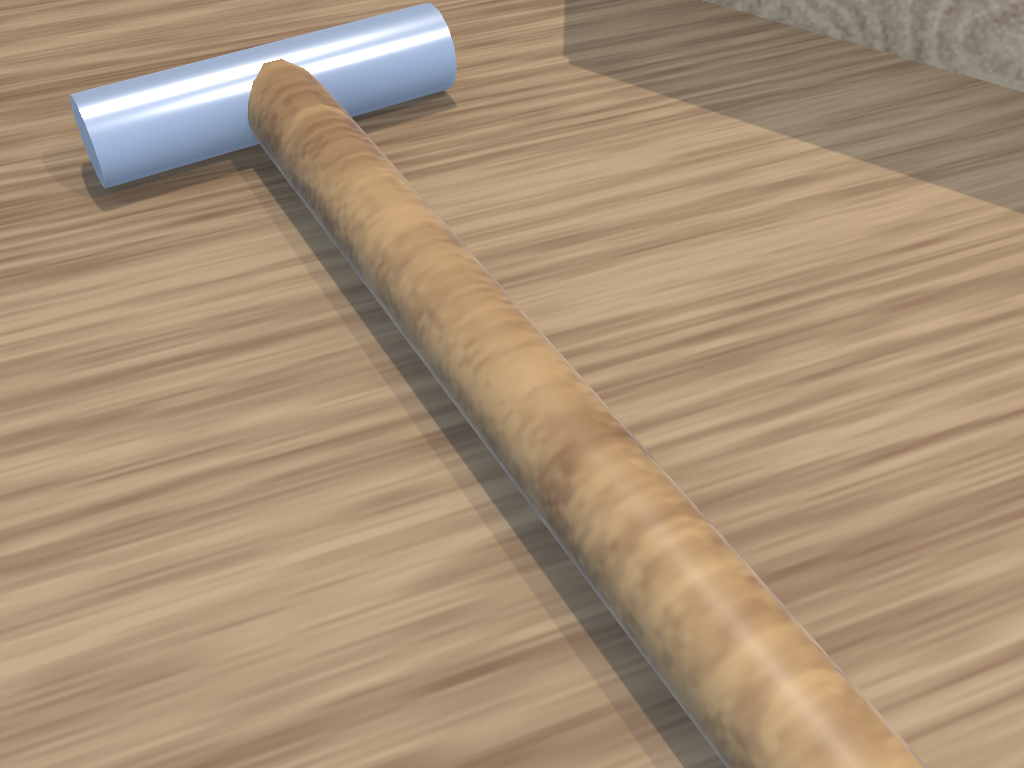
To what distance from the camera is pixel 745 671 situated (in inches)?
6.85

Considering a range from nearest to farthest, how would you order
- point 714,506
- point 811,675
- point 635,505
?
1. point 811,675
2. point 635,505
3. point 714,506

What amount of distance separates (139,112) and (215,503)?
12.7 centimetres

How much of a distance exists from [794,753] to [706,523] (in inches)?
1.77

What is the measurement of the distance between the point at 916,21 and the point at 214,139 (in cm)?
22.7

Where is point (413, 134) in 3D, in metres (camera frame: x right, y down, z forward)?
(-0.030, -0.076, 0.331)

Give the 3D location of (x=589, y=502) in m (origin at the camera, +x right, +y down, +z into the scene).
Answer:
(0.014, 0.022, 0.200)

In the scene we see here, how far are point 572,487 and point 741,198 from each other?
0.137 metres

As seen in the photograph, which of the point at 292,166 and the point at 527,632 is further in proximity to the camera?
the point at 292,166

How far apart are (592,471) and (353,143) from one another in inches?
4.90

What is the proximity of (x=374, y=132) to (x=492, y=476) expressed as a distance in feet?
0.468

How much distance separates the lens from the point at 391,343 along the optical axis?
10.42 inches

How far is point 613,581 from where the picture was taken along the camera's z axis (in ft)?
0.636

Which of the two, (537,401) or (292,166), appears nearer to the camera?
(537,401)

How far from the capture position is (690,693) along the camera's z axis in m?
0.180

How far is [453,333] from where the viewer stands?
0.765ft

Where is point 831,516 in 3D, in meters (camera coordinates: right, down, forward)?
(0.067, 0.028, 0.227)

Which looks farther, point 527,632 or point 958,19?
point 958,19

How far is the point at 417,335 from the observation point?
0.243m

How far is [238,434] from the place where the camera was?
0.799ft

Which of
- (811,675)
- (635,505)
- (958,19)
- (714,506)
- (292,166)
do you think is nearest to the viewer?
(811,675)

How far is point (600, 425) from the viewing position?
21.1 cm

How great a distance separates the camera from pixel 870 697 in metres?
0.197
